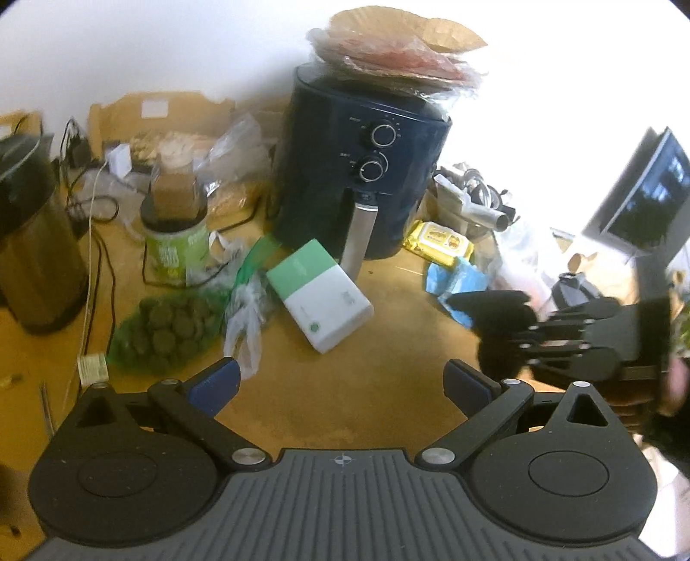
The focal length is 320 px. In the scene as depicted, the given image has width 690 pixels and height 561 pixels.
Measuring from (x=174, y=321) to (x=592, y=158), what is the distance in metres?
1.269

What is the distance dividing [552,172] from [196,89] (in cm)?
109.0

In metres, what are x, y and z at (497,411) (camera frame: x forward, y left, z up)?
(0.075, -0.043, -0.034)

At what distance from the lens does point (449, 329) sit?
1.703 feet

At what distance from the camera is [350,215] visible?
44.2cm

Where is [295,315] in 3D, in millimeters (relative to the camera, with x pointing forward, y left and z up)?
(413, 61, -37)

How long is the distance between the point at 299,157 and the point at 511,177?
0.771 metres

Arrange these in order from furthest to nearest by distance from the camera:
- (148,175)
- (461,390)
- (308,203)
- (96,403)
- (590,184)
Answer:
(590,184) → (148,175) → (308,203) → (461,390) → (96,403)

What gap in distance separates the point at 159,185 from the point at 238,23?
1.637ft

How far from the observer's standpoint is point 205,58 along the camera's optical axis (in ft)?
1.826

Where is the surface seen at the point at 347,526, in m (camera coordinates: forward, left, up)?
(0.042, -0.001, -0.040)

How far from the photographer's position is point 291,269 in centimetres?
44.2

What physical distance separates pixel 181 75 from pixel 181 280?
0.542 meters

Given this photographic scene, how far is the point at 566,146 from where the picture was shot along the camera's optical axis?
2.550 feet

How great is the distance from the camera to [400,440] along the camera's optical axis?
375 millimetres

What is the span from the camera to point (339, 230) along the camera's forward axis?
463mm

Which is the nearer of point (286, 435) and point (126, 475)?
point (126, 475)

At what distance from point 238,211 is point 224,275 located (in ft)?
0.580

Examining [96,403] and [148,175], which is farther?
[148,175]

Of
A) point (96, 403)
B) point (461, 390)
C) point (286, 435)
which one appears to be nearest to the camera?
point (96, 403)

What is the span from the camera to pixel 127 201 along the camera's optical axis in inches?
19.03

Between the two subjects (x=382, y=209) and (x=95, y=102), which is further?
(x=95, y=102)

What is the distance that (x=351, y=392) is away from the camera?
40.5 centimetres
